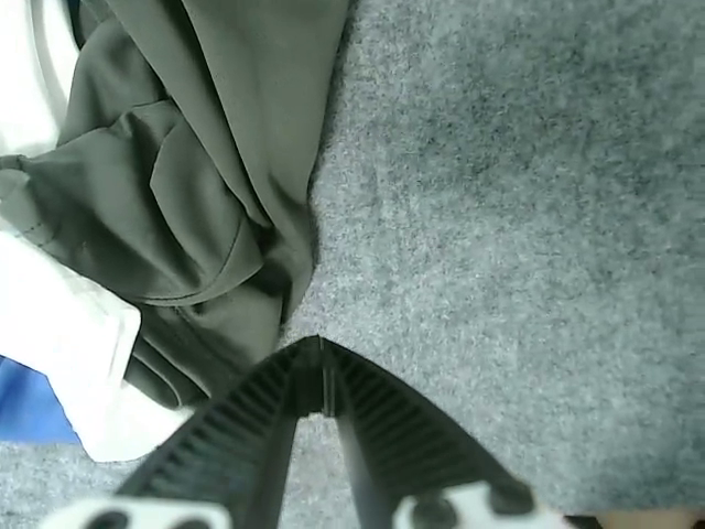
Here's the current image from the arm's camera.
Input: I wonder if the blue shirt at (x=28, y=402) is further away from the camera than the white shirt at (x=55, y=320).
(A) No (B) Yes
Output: B
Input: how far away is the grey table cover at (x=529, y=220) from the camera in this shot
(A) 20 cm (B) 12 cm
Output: A
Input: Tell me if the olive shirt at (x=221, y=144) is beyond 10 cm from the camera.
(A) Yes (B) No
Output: A
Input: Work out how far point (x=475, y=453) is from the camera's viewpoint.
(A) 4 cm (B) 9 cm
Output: B
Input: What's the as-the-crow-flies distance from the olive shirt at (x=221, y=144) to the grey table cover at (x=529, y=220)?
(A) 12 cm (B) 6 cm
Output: A
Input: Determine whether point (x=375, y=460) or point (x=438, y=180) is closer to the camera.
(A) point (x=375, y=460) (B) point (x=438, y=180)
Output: A
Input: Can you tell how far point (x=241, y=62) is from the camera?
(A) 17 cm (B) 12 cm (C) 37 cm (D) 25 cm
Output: A
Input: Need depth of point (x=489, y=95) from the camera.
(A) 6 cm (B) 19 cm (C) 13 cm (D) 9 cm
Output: B
